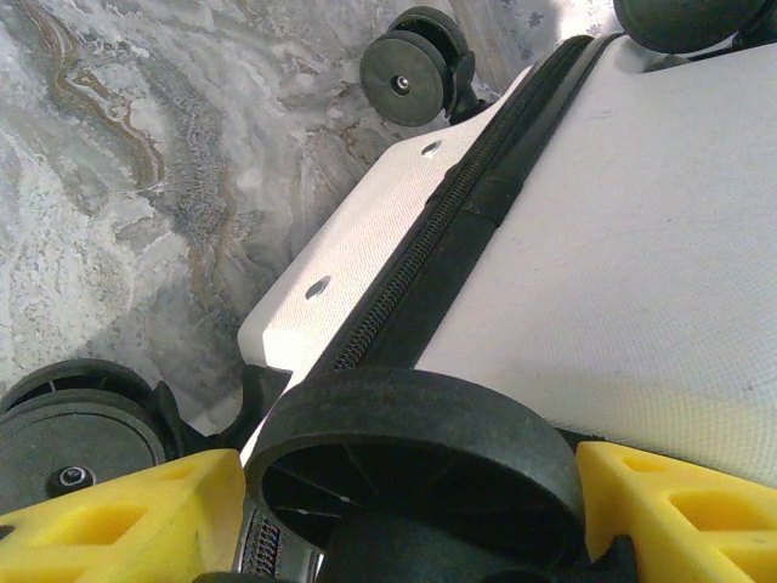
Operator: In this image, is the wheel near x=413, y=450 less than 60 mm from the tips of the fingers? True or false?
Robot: true
